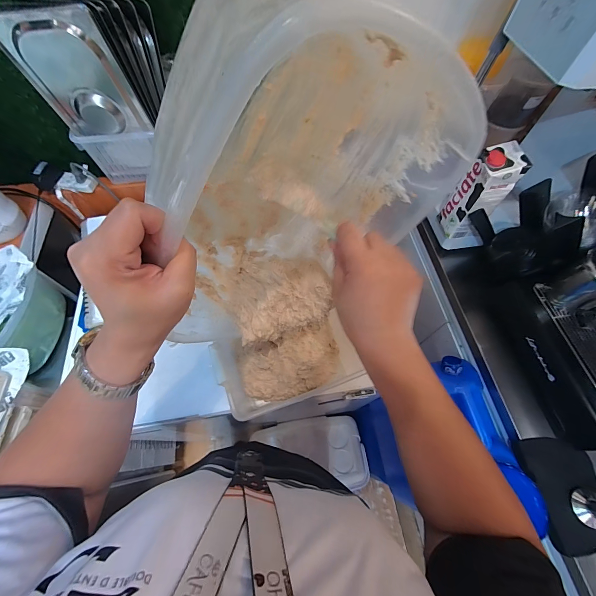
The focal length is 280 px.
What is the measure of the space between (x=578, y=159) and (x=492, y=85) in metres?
0.242

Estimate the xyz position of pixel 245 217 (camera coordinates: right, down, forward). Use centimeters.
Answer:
(-7.7, -11.8, 41.0)

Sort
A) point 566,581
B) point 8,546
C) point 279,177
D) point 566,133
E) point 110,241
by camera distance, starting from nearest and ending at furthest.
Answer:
point 110,241, point 8,546, point 279,177, point 566,581, point 566,133

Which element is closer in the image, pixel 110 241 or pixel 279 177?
pixel 110 241

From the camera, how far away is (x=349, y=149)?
0.369 m

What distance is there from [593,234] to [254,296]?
68.4cm

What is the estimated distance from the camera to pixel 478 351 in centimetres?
64.7

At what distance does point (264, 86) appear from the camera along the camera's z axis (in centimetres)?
27.2

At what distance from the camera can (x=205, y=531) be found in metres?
0.201

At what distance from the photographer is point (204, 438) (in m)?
1.252

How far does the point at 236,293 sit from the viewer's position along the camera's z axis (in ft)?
1.354

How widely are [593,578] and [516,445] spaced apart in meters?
0.206

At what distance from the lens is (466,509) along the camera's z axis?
0.233m

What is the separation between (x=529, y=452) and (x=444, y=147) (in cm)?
59.3

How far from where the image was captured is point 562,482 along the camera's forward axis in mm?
508

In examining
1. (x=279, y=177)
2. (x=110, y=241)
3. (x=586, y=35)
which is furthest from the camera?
(x=586, y=35)

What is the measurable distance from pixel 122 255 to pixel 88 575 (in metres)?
0.192

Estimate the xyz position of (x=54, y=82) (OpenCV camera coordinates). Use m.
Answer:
(-0.453, -0.402, 0.524)

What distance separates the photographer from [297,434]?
0.985 m

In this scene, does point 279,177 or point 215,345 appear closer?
point 279,177

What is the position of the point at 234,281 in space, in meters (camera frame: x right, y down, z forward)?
(-0.096, -0.025, 0.422)

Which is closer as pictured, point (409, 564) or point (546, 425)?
point (409, 564)

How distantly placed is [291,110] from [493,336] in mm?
660
